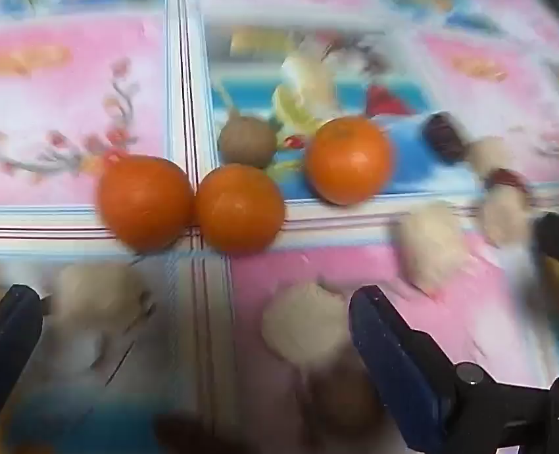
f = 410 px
Tell me which of pixel <419, 63> and pixel <482, 193> is more distant from the lens.
pixel <419, 63>
Checking: how far is pixel <204, 346> from my camera right now, in centimeters?
approximately 12.4 centimeters
Give an estimate of the distance between pixel <482, 193> and pixel <291, 55>. I need it in centimeters.
approximately 12.8 centimeters
Find the depth of pixel <114, 52>. I need it in centimeters.
approximately 18.6 centimeters
Compare the depth of pixel <291, 55> and pixel <9, 353>. Which is farther?
pixel <291, 55>
What's the depth of pixel <364, 223> in this frame, in centimeters?
approximately 16.3 centimeters
